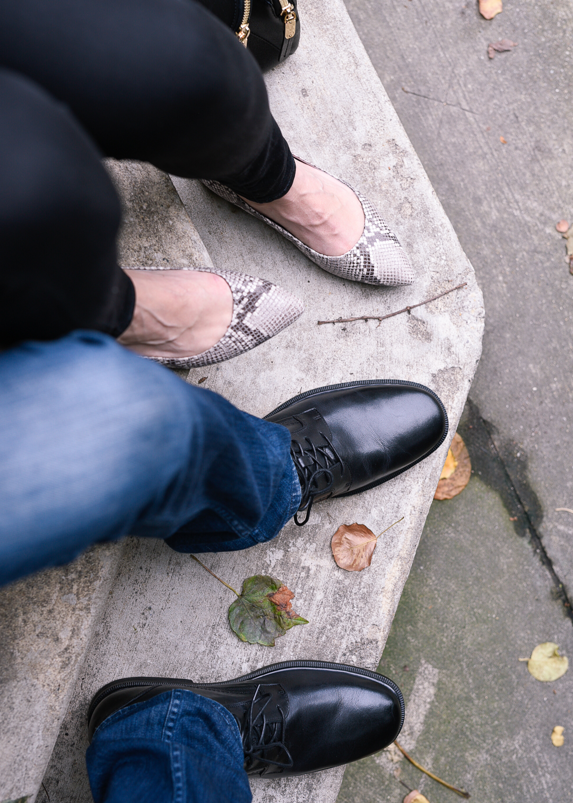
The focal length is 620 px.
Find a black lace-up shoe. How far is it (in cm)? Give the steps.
Pixel: (287, 711)
Edges: (92, 699), (403, 721)
Size in the image = √((403 - 92)² + (721 - 699)²) = 312 px
Real size ≈ 29.4 cm
Distance from the camera = focal length × real size / size in the image = 620 × 29.4 / 312 = 58.4 cm
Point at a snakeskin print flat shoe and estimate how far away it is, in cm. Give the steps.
Pixel: (359, 258)
Edges: (202, 182), (413, 272)
Size in the image = √((413 - 202)² + (272 - 182)²) = 229 px
Real size ≈ 23.2 cm
Distance from the camera = focal length × real size / size in the image = 620 × 23.2 / 229 = 62.8 cm
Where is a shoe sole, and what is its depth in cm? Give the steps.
Pixel: (246, 678)
Edges: (97, 692), (388, 678)
Size in the image = √((388 - 97)² + (692 - 678)²) = 291 px
Real size ≈ 27.7 cm
Distance from the camera = focal length × real size / size in the image = 620 × 27.7 / 291 = 59.0 cm
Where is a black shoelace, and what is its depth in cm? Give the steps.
Pixel: (313, 471)
Edges: (301, 526), (321, 432)
Size in the image = √((321 - 301)² + (526 - 432)²) = 96 px
Real size ≈ 9.2 cm
Distance from the camera = focal length × real size / size in the image = 620 × 9.2 / 96 = 59.4 cm
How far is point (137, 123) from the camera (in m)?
0.397
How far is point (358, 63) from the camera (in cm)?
68.9
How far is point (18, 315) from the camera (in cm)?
34.2
